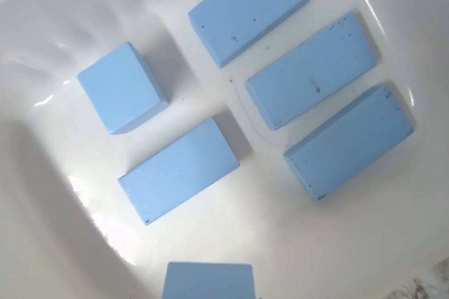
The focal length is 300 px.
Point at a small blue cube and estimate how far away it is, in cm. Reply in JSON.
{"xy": [119, 82], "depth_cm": 13.9}
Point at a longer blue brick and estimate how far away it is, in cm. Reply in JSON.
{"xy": [370, 126], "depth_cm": 15.3}
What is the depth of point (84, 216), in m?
0.175
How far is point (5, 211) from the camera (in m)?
0.151
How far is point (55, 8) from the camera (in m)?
0.120
